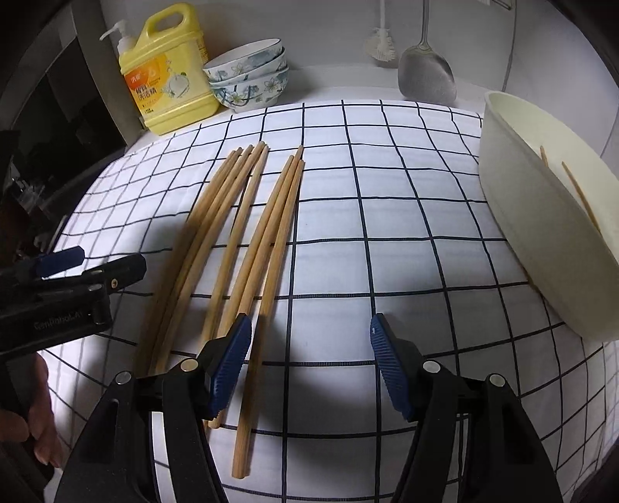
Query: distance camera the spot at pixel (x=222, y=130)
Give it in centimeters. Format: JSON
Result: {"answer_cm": 24.8}
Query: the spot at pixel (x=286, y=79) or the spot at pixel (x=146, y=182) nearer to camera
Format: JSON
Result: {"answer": "spot at pixel (x=146, y=182)"}
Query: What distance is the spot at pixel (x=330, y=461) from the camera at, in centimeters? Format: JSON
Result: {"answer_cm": 8.7}
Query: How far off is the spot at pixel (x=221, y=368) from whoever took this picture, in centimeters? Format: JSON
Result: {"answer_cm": 7.6}
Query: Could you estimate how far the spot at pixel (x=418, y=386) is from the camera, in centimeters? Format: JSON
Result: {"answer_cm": 6.6}
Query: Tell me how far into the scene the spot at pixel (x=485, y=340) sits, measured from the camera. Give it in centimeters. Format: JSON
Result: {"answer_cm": 10.8}
